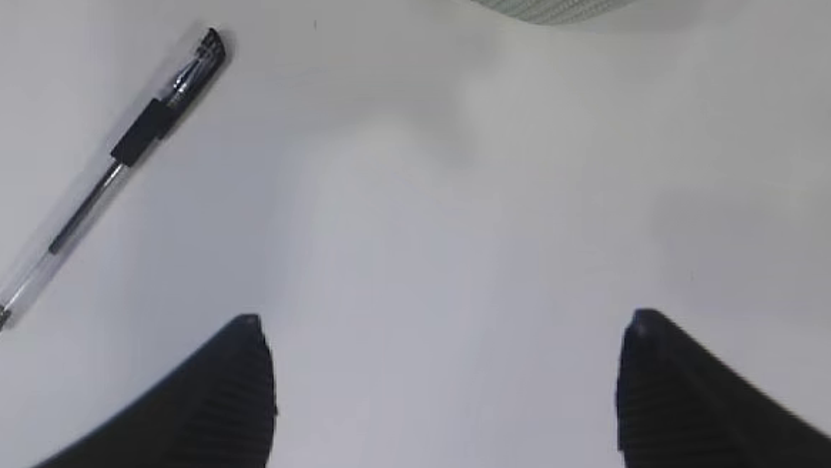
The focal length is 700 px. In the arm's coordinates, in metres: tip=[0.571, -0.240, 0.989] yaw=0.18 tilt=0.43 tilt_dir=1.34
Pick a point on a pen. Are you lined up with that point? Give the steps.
Pen: at (114, 170)
Going straight down, the gripper lands at: (355, 226)
Gap right in the picture ≈ -0.100 m
Gap up in the picture ≈ 0.025 m
Picture right, in the arm's axes = (cos(yaw), sin(yaw)) = (cos(0.18), sin(0.18)) = (0.984, 0.179)
Picture up, in the arm's axes = (-sin(yaw), cos(yaw)) = (-0.179, 0.984)
Move = gap right × picture right + gap up × picture up = -0.100 × (0.984, 0.179) + 0.025 × (-0.179, 0.984) = (-0.103, 0.007) m
Goal = tip + move = (0.571, -0.240) + (-0.103, 0.007) = (0.468, -0.233) m
Length of the move = √((-0.103)² + 0.007²) = 0.103 m
Lined up (within 0.02 m)? 0.103 ≥ 0.02, so no
